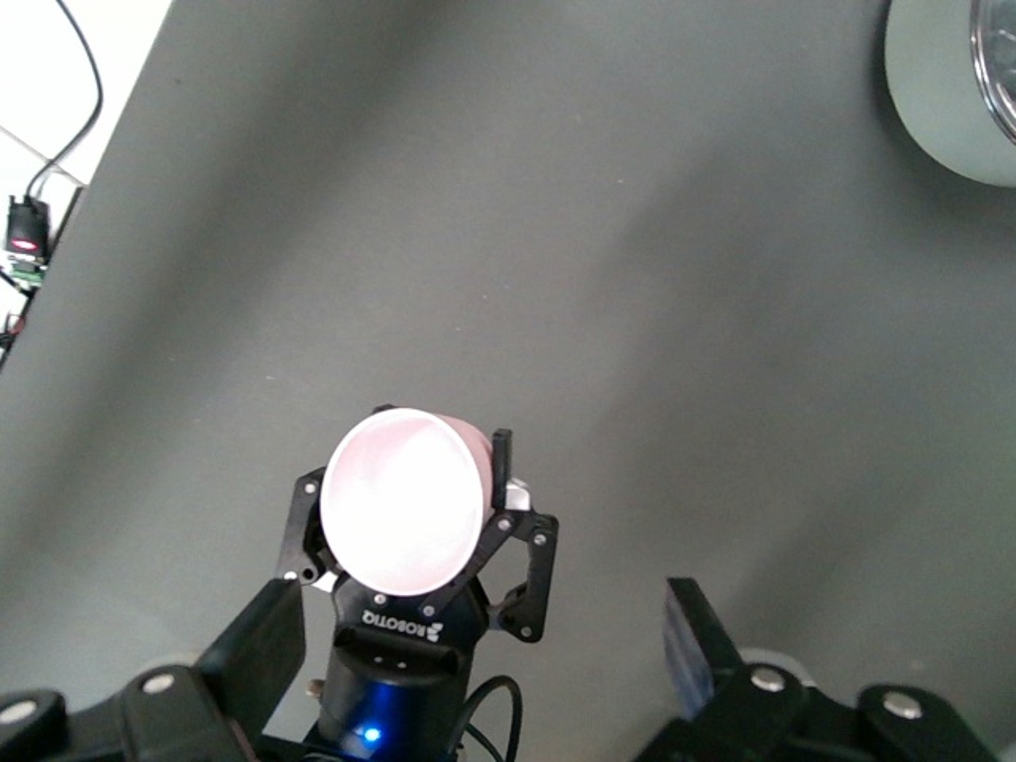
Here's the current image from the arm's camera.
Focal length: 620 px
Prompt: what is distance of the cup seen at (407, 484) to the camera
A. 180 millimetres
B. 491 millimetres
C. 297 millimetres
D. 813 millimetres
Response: C

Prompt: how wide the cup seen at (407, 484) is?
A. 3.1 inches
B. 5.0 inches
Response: A

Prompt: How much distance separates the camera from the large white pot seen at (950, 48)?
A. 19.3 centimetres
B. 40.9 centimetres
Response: B

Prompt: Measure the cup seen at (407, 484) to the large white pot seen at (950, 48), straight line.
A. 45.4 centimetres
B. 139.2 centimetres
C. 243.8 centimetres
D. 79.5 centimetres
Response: A

